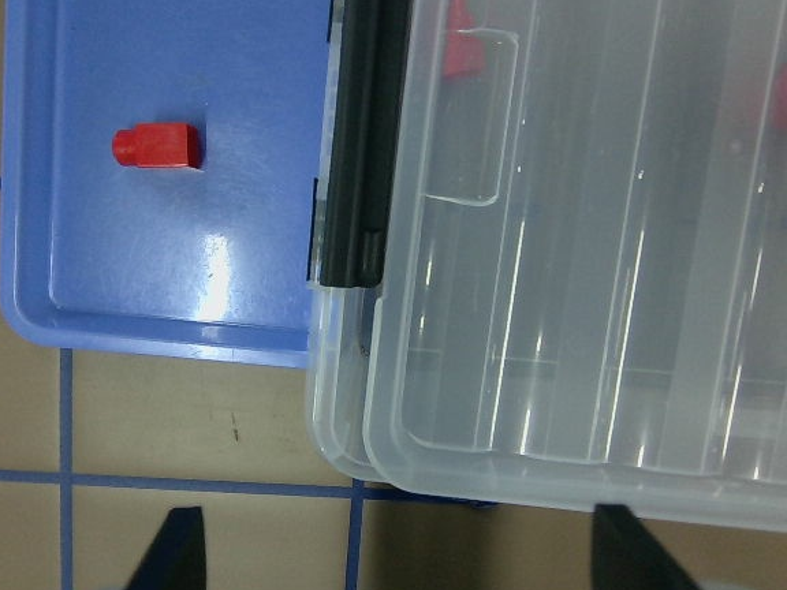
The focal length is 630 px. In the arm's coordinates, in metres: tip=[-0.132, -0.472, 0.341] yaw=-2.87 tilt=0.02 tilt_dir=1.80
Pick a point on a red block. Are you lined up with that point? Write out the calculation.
Red block: pixel (166, 144)
Spot straight below the gripper: (377, 354)
Gap right in the image ≈ -0.146 m
Gap up in the image ≈ 0.123 m
Image right, in the arm's axes = (cos(yaw), sin(yaw)) = (cos(-2.87), sin(-2.87)) = (-0.963, -0.268)
Image up, in the arm's axes = (-sin(yaw), cos(yaw)) = (0.268, -0.963)
Move = gap right × image right + gap up × image up = -0.146 × (-0.963, -0.268) + 0.123 × (0.268, -0.963) = (0.174, -0.079) m
New position = tip + move = (-0.132, -0.472) + (0.174, -0.079) = (0.042, -0.551) m
Length of the move = √(0.174² + (-0.079)²) = 0.191 m
Lined up (within 0.02 m)? 0.191 ≥ 0.02, so no
